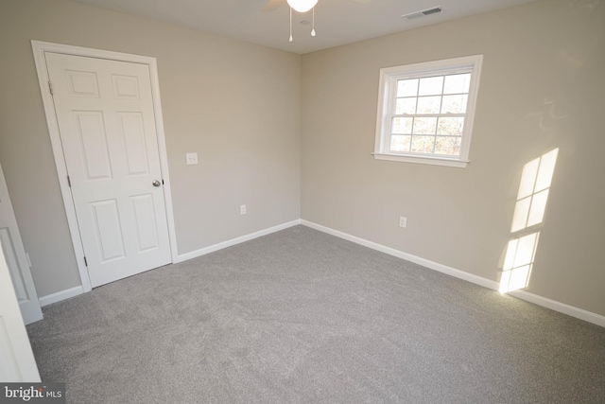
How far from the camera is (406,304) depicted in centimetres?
247

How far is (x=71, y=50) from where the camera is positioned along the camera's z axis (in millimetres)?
2256

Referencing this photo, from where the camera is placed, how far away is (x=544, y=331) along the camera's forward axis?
6.97ft

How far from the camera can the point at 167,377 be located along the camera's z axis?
1742 millimetres

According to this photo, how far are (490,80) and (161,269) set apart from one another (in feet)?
12.3

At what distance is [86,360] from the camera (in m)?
1.87

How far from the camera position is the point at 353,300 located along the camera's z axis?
252 cm

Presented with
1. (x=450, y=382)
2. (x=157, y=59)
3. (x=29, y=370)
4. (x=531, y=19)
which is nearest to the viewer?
(x=29, y=370)

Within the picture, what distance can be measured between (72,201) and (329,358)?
2.52 m

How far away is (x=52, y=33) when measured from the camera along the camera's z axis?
216 centimetres

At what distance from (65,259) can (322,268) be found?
2449 millimetres

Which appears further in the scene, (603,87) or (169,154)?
(169,154)

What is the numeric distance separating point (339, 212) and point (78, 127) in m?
3.00

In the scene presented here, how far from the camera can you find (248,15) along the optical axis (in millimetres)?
2455

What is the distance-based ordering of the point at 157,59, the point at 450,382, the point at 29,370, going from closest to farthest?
the point at 29,370 < the point at 450,382 < the point at 157,59

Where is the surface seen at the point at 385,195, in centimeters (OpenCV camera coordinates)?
(101, -8, 336)

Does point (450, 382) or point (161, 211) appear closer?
point (450, 382)

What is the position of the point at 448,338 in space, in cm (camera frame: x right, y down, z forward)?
(109, 102, 206)

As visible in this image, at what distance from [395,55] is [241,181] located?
2.32 m

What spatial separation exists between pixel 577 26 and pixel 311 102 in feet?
8.81

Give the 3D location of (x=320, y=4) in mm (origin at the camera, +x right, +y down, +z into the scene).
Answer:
(147, -1581, 2213)

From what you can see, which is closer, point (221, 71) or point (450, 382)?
point (450, 382)

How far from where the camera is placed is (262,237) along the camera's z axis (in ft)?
13.1
